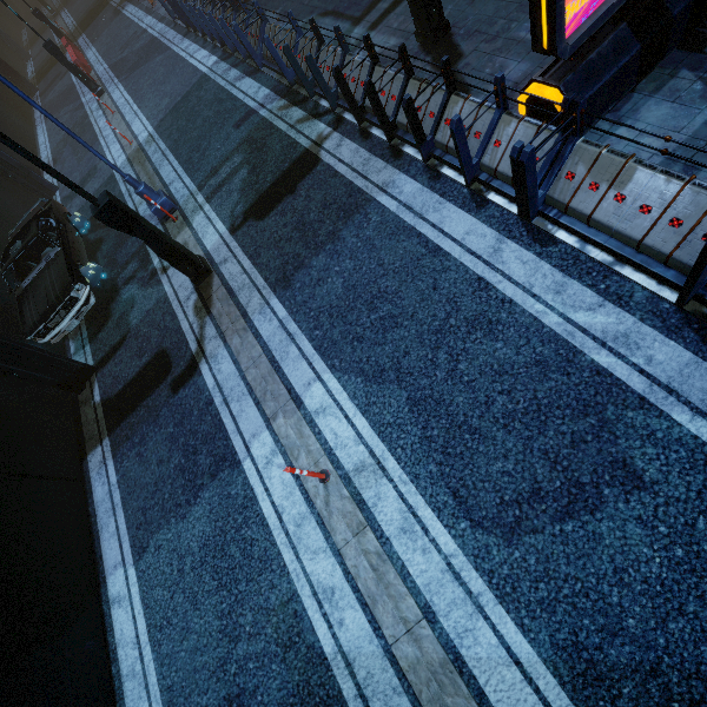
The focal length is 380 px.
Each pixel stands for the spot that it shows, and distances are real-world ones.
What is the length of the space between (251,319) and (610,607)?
7133 millimetres

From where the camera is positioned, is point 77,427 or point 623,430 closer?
point 623,430

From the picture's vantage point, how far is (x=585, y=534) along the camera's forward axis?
4037 millimetres

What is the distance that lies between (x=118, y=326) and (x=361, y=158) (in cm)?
762

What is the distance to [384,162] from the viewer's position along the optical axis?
25.6 feet

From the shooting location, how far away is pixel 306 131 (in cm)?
957

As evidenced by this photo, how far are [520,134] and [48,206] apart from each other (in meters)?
12.9

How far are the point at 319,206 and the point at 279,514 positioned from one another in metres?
6.16

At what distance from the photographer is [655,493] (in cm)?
389

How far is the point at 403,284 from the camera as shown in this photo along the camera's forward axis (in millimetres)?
6425

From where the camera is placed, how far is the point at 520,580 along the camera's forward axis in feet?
13.6

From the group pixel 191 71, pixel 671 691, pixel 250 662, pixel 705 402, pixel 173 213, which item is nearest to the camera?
pixel 671 691

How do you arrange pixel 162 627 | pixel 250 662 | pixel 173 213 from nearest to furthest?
pixel 250 662 → pixel 162 627 → pixel 173 213

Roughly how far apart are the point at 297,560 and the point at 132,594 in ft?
11.4

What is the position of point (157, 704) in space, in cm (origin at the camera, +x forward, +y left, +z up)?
(565, 293, -525)

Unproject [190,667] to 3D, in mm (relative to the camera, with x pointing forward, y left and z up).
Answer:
(5626, 2424, -4686)

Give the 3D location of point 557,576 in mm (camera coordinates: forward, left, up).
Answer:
(4008, -2227, -2429)

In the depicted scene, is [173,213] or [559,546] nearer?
[559,546]

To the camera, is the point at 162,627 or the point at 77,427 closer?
the point at 162,627

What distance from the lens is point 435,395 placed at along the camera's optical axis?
5428 mm

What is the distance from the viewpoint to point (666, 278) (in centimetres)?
445

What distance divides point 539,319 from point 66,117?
2700 centimetres

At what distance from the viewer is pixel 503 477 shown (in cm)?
462
